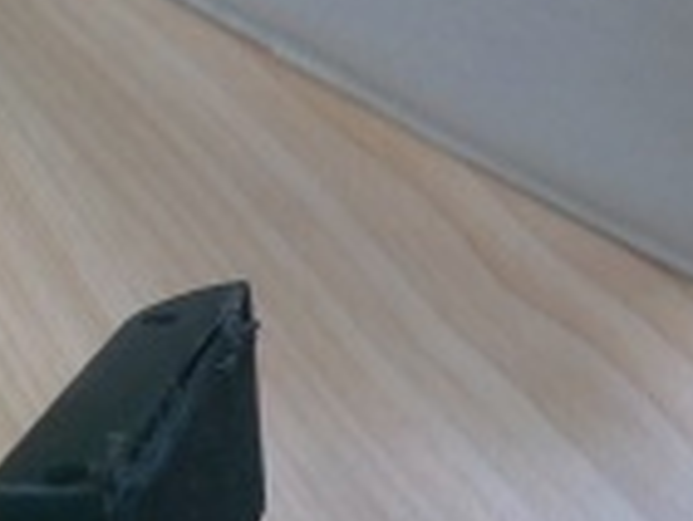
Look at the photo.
**Question:** If I'm looking through this camera, how far away is pixel <2, 179>? I need it in mm.
**Answer:** ~220 millimetres

**Question:** If I'm looking through this camera, how far away is pixel <508, 46>? I need it in mm.
**Answer:** ~197 millimetres

**Question:** If I'm looking through this camera, how far away is pixel <36, 272>? I need it in mm.
**Answer:** ~209 millimetres

**Question:** If I'm looking through this camera, how far away is pixel <159, 351>? I need it in mm.
**Answer:** ~84 millimetres

**Question:** If I'm looking through this camera, how far away is pixel <110, 317>? I need it in mm.
**Answer:** ~205 millimetres

**Question:** If I'm looking through this camera, how far away is pixel <641, 410>? I need it in mm.
**Answer:** ~205 millimetres

